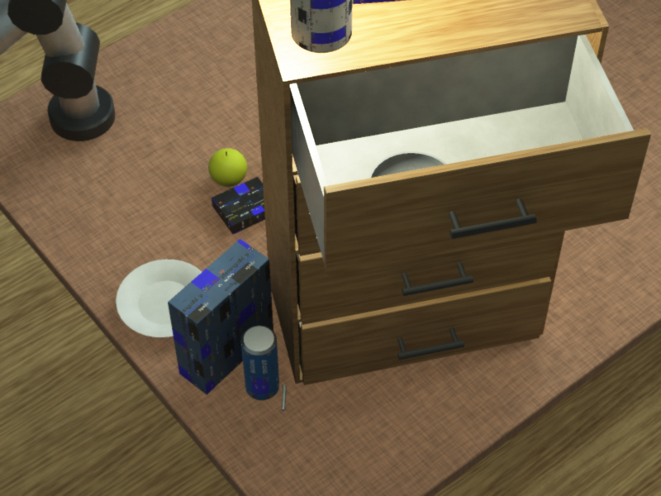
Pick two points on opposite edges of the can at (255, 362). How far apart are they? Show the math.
Physical size ~ 5.2 cm
Edge pixels: (243, 363), (277, 361)
Size in pixels = sqrt((277 - 243)**2 + (363 - 361)**2) = 34 px
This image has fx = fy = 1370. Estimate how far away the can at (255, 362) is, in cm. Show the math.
Distance from the camera = focal length * physical size / size in pixels = 1370 * 5.2 / 34 = 209.5 cm
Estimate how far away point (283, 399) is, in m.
2.106
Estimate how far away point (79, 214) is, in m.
2.339
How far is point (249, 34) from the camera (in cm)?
261.0
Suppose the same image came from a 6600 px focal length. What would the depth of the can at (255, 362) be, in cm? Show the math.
Distance from the camera = focal length * physical size / size in pixels = 6600 * 5.2 / 34 = 1009.4 cm
